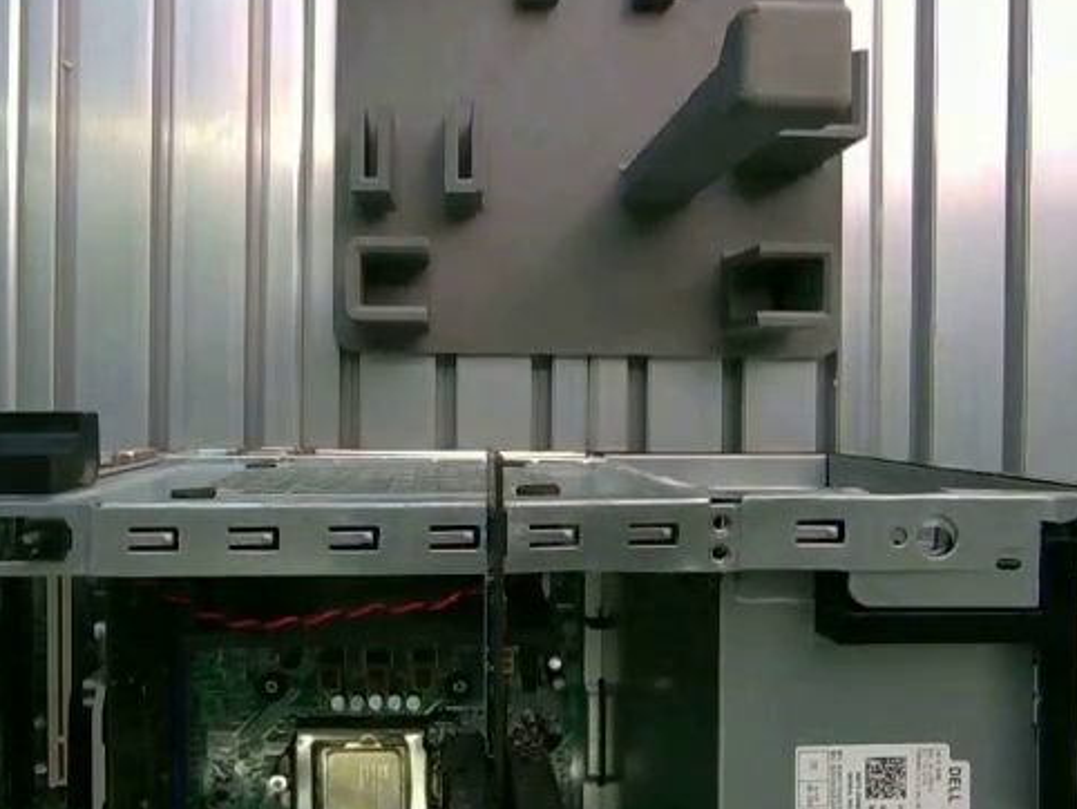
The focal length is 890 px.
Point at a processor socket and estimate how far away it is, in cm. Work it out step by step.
Location: (358, 774)
Edges: (296, 781), (425, 781)
Span in the image = 425 - 296 = 129 px
Actual span ~ 5.2 cm
Distance from the camera = focal length * actual span / span in the image = 890 * 5.2 / 129 = 35.9 cm
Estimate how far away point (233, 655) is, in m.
0.35
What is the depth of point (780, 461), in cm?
35.9
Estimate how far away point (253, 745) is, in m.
0.35
